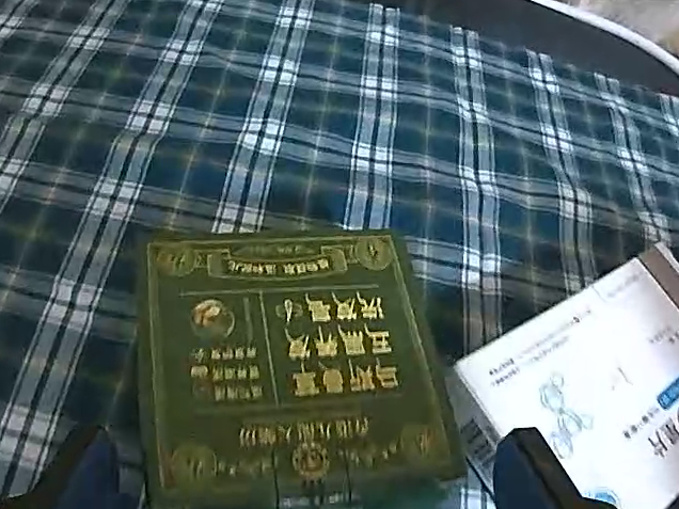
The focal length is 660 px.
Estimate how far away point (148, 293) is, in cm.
13.9
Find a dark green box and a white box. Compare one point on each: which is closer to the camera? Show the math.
Dark green box: pixel (290, 377), depth ~ 13.3 cm
White box: pixel (634, 377), depth ~ 16.1 cm
Depths: 13.3 < 16.1
Answer: dark green box
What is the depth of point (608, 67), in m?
0.293
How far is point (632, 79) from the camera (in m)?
0.293
